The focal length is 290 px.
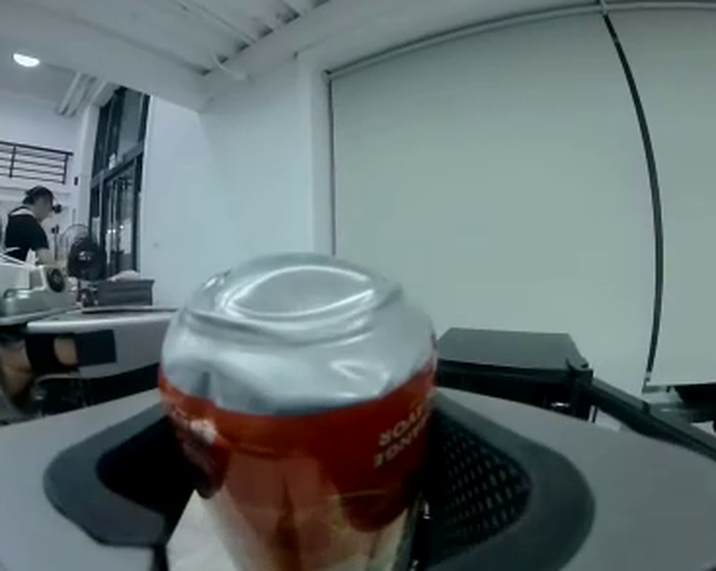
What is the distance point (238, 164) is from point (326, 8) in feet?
3.91

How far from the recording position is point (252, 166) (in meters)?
1.80

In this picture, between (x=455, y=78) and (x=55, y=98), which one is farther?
(x=55, y=98)

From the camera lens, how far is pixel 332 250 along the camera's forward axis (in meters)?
1.79

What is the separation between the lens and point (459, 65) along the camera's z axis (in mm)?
1351

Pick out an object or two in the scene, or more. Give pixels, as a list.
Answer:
- can (301, 427)

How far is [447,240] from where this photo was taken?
1521 mm

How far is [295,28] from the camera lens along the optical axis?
142.9 centimetres

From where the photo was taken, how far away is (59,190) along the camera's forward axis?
4014 mm

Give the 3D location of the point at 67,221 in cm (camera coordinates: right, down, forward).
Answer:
(-590.5, -117.9, 418.3)

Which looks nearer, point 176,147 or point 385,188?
point 385,188

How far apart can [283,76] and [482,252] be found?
165.1 cm

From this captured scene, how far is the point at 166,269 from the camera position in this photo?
7.682 ft

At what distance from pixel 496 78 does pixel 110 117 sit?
617.0 centimetres

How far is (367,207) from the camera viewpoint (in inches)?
66.00

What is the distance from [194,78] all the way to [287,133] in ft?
3.62

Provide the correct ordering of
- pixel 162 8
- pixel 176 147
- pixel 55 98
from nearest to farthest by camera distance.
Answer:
pixel 162 8, pixel 176 147, pixel 55 98

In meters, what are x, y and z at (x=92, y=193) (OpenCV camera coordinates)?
(-4.994, -1.650, 4.042)
